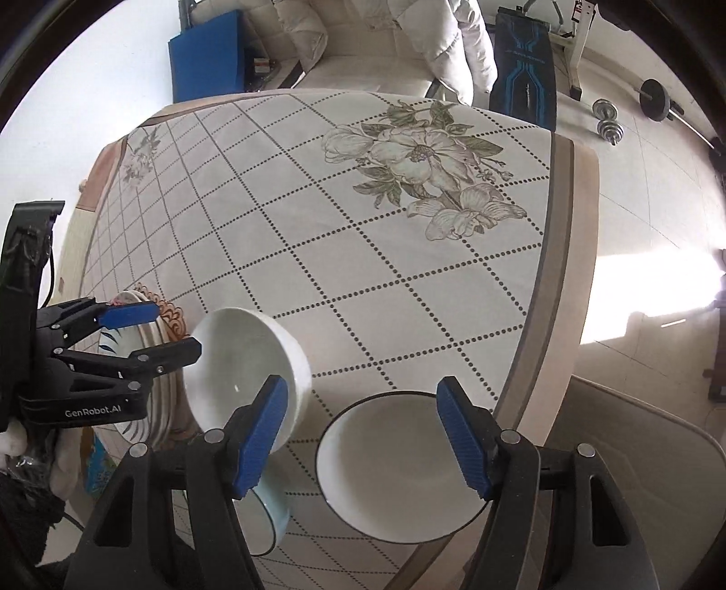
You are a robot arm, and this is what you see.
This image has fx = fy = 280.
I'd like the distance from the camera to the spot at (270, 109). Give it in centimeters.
28.2
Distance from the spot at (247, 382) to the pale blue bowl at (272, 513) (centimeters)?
11.7
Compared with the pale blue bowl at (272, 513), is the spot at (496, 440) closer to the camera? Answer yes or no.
Yes.
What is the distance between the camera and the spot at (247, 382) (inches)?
8.8
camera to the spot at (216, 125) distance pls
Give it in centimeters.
31.1
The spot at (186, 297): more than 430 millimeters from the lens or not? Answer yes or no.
No.
